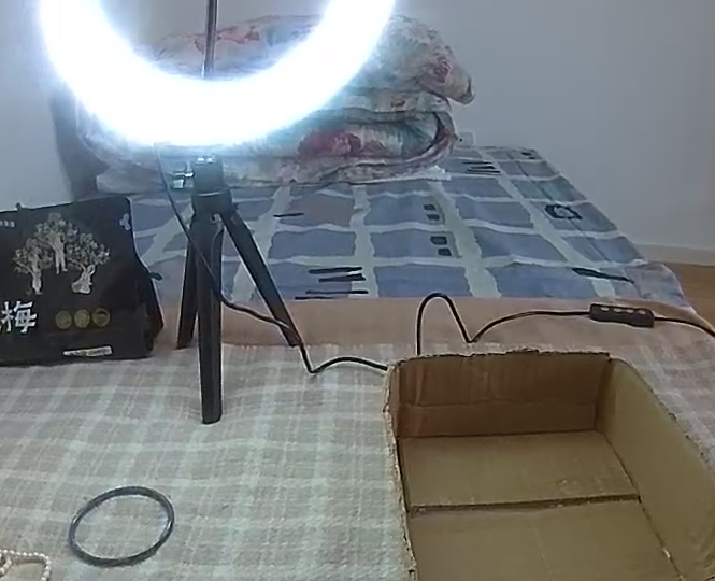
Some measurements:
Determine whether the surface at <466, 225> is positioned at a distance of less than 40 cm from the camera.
no
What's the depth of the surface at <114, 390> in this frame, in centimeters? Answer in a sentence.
The surface at <114, 390> lies at roughly 53.9 cm from the camera.
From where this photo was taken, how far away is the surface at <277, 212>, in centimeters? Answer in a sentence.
The distance from the camera to the surface at <277, 212> is 107.9 cm.
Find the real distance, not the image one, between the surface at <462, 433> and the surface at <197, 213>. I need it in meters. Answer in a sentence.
The estimated distance from the surface at <197, 213> to the surface at <462, 433> is 0.267 m.
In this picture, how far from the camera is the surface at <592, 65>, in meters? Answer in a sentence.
The estimated depth of the surface at <592, 65> from the camera is 1.613 m.
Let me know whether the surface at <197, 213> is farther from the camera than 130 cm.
no
